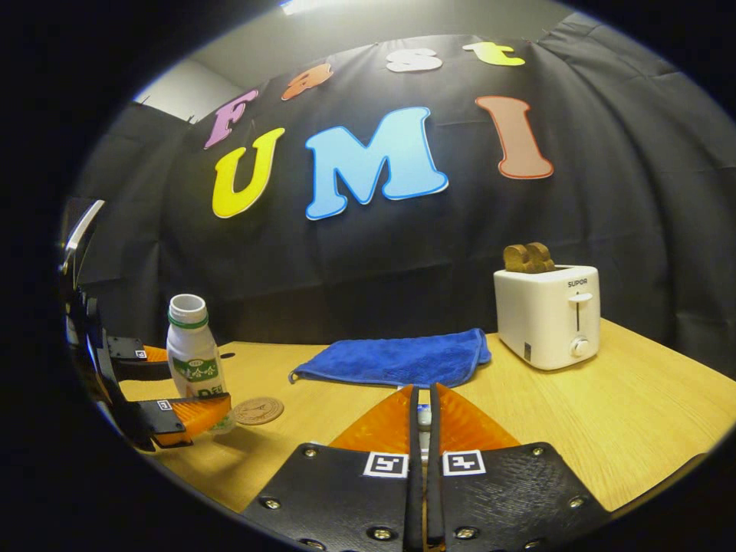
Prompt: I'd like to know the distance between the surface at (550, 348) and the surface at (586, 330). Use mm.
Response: 61 millimetres.

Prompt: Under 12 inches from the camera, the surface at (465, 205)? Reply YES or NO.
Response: NO.

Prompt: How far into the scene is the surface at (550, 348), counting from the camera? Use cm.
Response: 24.6 centimetres.

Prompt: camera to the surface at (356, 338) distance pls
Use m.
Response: 0.605 metres.

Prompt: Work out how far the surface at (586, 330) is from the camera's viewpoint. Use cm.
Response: 22.6 centimetres.

